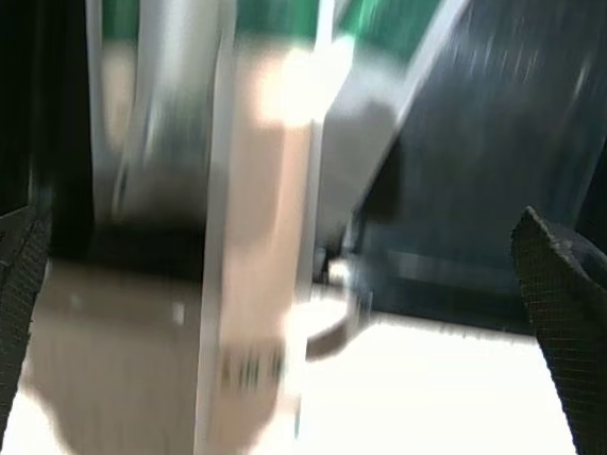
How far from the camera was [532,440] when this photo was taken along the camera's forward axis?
0.941 feet

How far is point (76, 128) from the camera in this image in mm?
236

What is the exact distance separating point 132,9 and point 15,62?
0.132 ft

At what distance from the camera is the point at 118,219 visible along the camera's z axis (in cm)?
23.6

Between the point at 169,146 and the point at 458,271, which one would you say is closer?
the point at 169,146

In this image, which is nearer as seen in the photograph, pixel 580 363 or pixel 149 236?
pixel 580 363

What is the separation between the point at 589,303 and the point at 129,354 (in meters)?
0.20

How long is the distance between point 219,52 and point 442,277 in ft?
0.38

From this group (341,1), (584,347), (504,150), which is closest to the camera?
(584,347)

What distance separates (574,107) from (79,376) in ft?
0.68

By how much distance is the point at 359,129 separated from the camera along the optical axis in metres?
0.24

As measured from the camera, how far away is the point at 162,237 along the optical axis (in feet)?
0.76

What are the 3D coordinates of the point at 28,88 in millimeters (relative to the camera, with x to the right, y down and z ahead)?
(-92, -46, 224)

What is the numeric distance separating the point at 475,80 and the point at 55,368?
19.0 cm

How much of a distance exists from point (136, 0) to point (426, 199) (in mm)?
119

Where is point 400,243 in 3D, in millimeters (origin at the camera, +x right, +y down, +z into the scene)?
(34, 6, 258)

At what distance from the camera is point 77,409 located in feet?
0.89

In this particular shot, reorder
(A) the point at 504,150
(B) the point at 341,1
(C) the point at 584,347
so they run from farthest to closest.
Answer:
(A) the point at 504,150, (B) the point at 341,1, (C) the point at 584,347

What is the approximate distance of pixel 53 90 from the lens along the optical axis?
9.08 inches

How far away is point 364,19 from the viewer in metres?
0.22

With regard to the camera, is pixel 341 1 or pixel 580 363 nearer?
pixel 580 363

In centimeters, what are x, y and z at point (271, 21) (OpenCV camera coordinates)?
(-1.0, -5.7, 19.7)

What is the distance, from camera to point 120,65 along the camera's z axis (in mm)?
218
